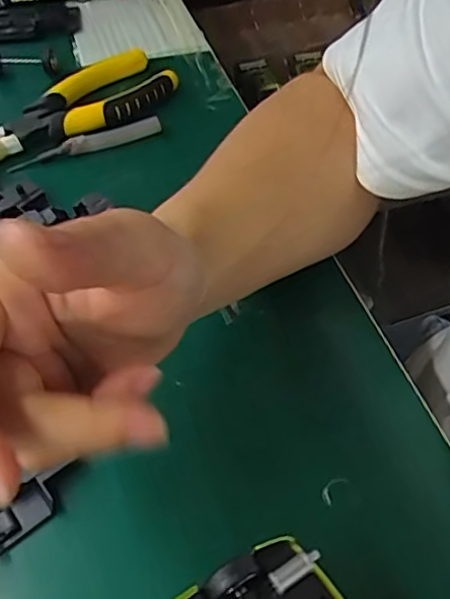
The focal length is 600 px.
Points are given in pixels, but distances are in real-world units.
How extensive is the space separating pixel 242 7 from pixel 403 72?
724 millimetres

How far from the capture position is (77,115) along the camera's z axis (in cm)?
42.8

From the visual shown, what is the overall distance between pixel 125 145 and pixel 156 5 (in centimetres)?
19.0

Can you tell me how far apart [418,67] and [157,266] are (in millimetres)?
182

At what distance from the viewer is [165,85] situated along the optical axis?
1.506 feet

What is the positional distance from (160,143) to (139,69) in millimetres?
93

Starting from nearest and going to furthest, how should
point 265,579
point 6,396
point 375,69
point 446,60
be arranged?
point 6,396 < point 265,579 < point 446,60 < point 375,69

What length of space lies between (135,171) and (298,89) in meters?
0.13

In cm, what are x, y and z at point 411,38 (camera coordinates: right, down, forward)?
(8.9, -12.5, 29.0)

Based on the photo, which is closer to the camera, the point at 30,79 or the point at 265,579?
the point at 265,579

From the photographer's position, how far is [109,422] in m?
0.19

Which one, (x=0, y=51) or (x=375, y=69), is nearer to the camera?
(x=375, y=69)

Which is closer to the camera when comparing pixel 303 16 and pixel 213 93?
pixel 213 93

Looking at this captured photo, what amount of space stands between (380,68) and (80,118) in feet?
0.72

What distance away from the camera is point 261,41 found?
963 millimetres

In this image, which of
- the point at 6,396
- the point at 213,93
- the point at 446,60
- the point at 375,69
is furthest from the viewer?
the point at 213,93

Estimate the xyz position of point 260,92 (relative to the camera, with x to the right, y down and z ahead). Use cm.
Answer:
(4.8, -27.8, 81.5)

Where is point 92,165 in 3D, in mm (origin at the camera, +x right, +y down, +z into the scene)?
(-93, -94, 423)

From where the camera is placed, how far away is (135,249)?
6.92 inches

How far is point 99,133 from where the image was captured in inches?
16.82

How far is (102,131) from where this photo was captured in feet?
1.41

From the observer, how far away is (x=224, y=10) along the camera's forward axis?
93.6 centimetres

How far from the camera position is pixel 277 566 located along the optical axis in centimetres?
19.9
